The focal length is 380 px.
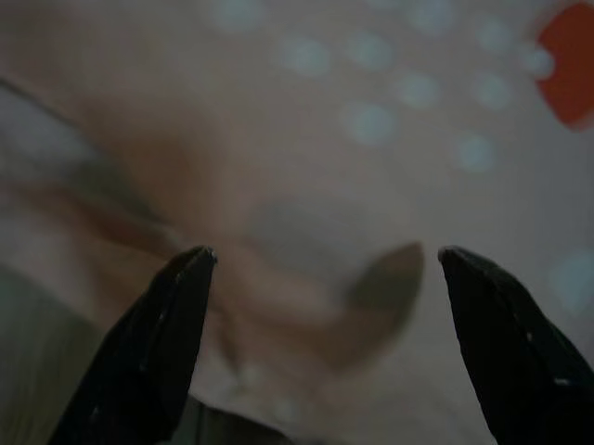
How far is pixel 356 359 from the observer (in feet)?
0.46

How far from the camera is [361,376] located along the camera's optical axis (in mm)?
142

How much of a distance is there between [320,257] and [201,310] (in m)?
0.04

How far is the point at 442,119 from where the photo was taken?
0.13 m

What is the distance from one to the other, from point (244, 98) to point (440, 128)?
69 millimetres

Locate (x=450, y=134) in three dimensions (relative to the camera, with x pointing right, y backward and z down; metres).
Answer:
(0.053, -0.132, -0.030)

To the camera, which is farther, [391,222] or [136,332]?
[391,222]

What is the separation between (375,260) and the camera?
124 millimetres

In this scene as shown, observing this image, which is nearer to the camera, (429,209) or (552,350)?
(552,350)

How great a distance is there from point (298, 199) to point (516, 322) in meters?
0.07

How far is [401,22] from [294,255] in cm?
9.6

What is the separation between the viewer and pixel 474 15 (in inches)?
5.83

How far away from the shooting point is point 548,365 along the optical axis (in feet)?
0.22

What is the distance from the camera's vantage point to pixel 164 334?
0.07 m

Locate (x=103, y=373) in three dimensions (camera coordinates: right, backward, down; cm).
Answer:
(-3.5, -6.6, 2.7)

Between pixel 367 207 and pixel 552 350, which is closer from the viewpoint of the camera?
pixel 552 350

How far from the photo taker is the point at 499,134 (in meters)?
0.14

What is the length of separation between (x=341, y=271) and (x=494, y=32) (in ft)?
0.37

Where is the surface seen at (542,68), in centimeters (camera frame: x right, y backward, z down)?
(9.4, -14.6, -6.0)

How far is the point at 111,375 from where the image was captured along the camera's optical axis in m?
0.07

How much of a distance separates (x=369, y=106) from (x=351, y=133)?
0.01 meters
